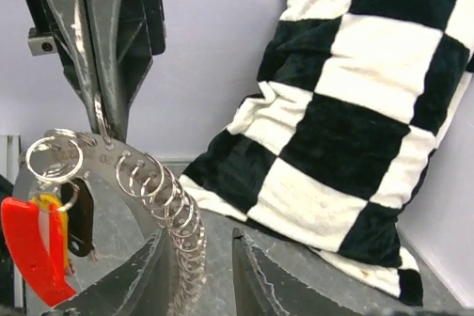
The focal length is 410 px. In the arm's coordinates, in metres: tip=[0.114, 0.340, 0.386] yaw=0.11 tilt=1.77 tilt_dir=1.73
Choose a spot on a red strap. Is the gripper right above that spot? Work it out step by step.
Red strap: at (39, 265)
Where the gripper would land: below the picture
Gap right in the picture ≈ -0.066 m
Gap up in the picture ≈ 0.025 m
Picture right, in the arm's axes = (cos(yaw), sin(yaw)) = (cos(0.11), sin(0.11)) = (0.994, 0.110)
Picture up, in the arm's axes = (-sin(yaw), cos(yaw)) = (-0.110, 0.994)
Move = gap right × picture right + gap up × picture up = -0.066 × (0.994, 0.110) + 0.025 × (-0.110, 0.994) = (-0.068, 0.018) m
Target = tip + move = (0.114, 0.340) + (-0.068, 0.018) = (0.046, 0.358) m
Distance to move = √((-0.068)² + 0.018²) = 0.070 m
Lined up (within 0.02 m)? 0.070 ≥ 0.02, so no
